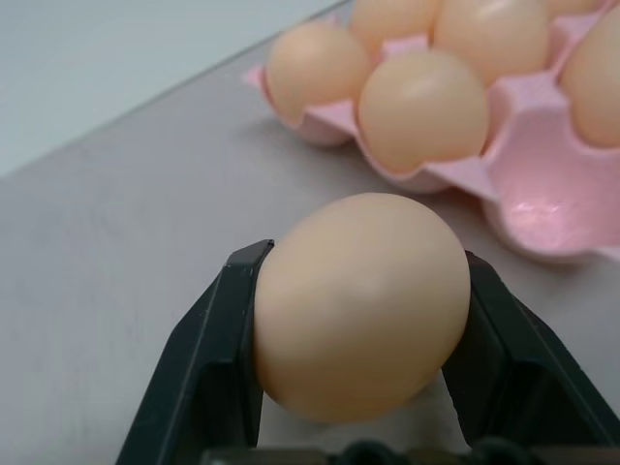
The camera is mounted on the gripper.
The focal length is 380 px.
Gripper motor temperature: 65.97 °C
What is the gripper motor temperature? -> The gripper motor temperature is 65.97 °C.
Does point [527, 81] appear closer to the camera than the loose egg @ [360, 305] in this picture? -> no
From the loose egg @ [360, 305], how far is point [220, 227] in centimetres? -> 7.5
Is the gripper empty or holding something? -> Holding an egg
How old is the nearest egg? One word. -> Unknown
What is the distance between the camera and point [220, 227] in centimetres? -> 12.6
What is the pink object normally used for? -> It is normally used for holding and protecting eggs.
